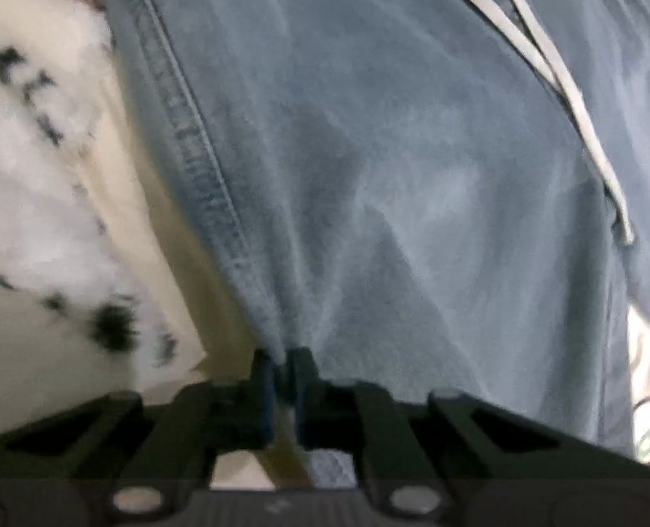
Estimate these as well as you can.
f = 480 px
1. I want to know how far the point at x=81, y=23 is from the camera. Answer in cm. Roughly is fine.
16 centimeters.
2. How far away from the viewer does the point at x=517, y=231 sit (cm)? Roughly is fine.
24 centimeters.
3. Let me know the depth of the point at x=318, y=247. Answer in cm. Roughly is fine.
19 centimeters.
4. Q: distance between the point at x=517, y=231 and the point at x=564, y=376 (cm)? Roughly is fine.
9 centimeters.
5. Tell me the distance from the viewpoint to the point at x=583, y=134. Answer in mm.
269 millimeters.
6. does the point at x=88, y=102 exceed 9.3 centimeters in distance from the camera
Yes.
